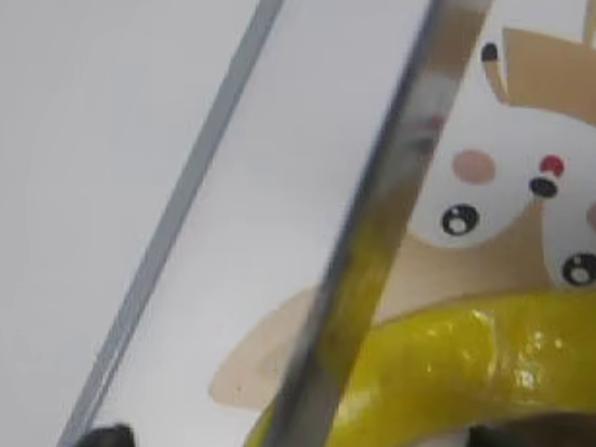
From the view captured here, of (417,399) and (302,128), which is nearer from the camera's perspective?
(417,399)

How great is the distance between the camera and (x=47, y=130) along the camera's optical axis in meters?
0.333

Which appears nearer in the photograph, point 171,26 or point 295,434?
point 295,434

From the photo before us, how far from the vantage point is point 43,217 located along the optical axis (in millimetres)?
329

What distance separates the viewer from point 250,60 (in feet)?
1.041

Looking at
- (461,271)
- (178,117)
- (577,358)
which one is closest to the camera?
(577,358)

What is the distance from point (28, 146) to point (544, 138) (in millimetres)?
175

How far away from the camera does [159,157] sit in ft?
1.055

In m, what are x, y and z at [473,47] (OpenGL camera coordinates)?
(0.055, 0.055, -0.301)

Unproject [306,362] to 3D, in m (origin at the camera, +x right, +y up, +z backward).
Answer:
(0.003, -0.044, -0.298)

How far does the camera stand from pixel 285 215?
1.007 feet

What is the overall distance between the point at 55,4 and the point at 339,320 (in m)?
0.153

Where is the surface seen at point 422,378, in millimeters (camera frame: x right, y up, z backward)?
(35, -43, -263)

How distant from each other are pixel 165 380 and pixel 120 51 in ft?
0.376

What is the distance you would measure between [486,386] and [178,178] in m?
0.123

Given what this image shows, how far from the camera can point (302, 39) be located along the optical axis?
12.36 inches

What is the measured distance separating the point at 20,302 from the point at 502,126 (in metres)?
0.172

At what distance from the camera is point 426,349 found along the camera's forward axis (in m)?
0.266

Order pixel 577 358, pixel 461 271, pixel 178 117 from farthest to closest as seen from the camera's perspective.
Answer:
pixel 178 117
pixel 461 271
pixel 577 358

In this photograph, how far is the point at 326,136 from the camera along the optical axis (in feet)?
1.009

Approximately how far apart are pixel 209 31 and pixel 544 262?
0.440 ft

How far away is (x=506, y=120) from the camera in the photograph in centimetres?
29.5
